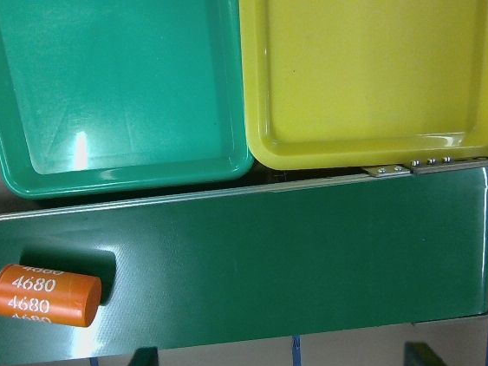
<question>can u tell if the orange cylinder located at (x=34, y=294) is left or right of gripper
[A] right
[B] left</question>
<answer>B</answer>
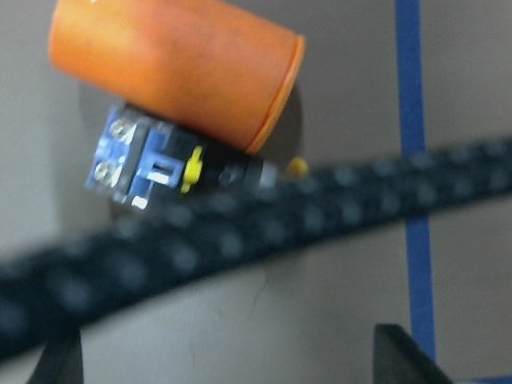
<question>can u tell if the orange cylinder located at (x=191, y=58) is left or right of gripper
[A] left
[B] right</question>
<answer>A</answer>
